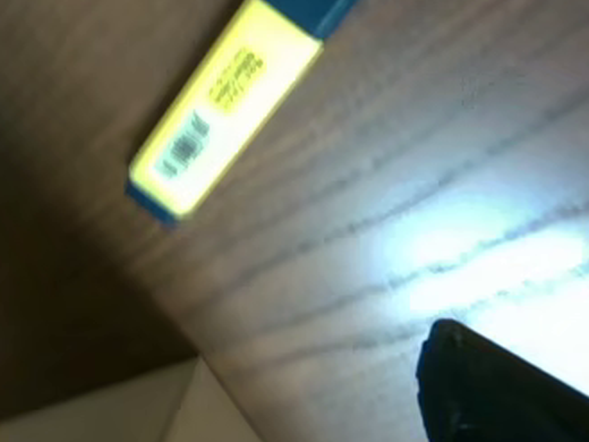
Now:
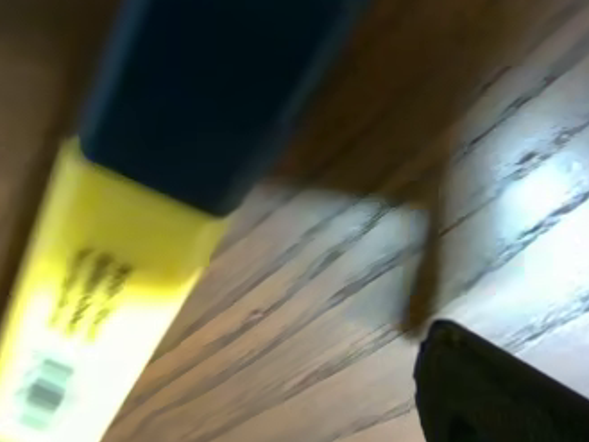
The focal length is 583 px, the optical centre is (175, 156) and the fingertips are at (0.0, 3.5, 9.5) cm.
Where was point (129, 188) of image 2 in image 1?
[277, 15]
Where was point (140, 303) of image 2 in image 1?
[260, 87]
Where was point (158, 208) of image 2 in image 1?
[288, 29]
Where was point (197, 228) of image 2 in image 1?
[304, 43]
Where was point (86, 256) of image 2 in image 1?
[241, 54]
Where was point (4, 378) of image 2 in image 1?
[167, 131]
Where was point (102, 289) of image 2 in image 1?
[243, 75]
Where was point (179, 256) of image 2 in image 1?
[290, 60]
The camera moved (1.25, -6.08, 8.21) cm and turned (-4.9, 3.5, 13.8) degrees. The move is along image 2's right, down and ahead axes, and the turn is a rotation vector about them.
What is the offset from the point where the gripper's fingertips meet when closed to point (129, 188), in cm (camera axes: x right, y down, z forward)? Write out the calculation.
In image 1: (277, 15)
Lens distortion: small
Corrected for the turn = (277, 15) rotated by (4.9, -3.5, -13.8) degrees = (200, -54)
Parallax in y = -54 - 188 = -242 px
Pixels from centre = -54 - 156 = -210 px
Depth = (focal length · move down - pixels from centre · move ahead) / parallax = (583 · (-6.08) - (-210) · 8.21) / (-242) = (-3544.64 - (-1724.1)) / (-242) = -1820.54 / (-242) = 7.5 cm
Right of the camera = (x - centre x) · depth / focal length = (129 - 175) · 7.5 / 583 = -0.6 cm
Down from the camera = (y - centre y) · depth / focal length = (188 - 156) · 7.5 / 583 = 0.4 cm
Offset = (right, down, depth) - fingertips = (-0.6, 0.4, 7.5) - (0.0, 3.5, 9.5) = (-0.6, -3.1, -2.0) cm
Between the fingers? no
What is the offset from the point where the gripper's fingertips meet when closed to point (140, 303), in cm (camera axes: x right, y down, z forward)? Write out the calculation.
In image 1: (260, 87)
Lens distortion: small
Corrected for the turn = (260, 87) rotated by (4.9, -3.5, -13.8) degrees = (200, 23)
Parallax in y = 23 - 303 = -280 px
Pixels from centre = 23 - 156 = -133 px
Depth = (focal length · move down - pixels from centre · move ahead) / parallax = (583 · (-6.08) - (-133) · 8.21) / (-280) = (-3544.64 - (-1091.93)) / (-280) = -2452.71 / (-280) = 8.8 cm
Right of the camera = (x - centre x) · depth / focal length = (140 - 175) · 8.8 / 583 = -0.5 cm
Down from the camera = (y - centre y) · depth / focal length = (303 - 156) · 8.8 / 583 = 2.2 cm
Offset = (right, down, depth) - fingertips = (-0.5, 2.2, 8.8) - (0.0, 3.5, 9.5) = (-0.5, -1.3, -0.7) cm
Between the fingers? maybe
